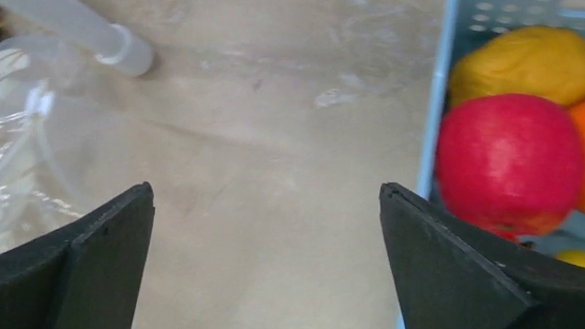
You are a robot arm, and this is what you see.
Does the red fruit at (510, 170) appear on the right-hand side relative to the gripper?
Yes
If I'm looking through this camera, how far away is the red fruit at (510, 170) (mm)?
224 mm
